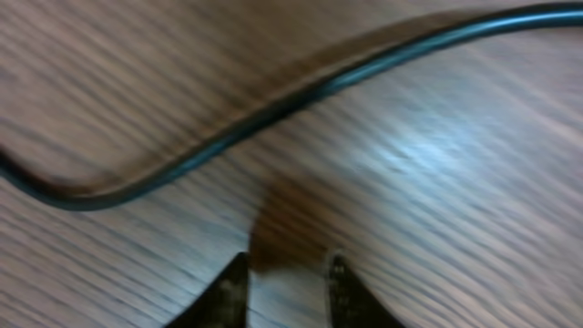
When you look at this photo, can you tell me which of the two, pixel [342, 279] or pixel [182, 152], is positioned farther away from the camera that took it? -> pixel [182, 152]
Depth estimate for pixel [531, 240], please. No need to be exact. -> 10 cm or so.
how far between pixel [182, 152] and pixel [373, 13]
No need to be exact. -> Best guess: 7 cm.
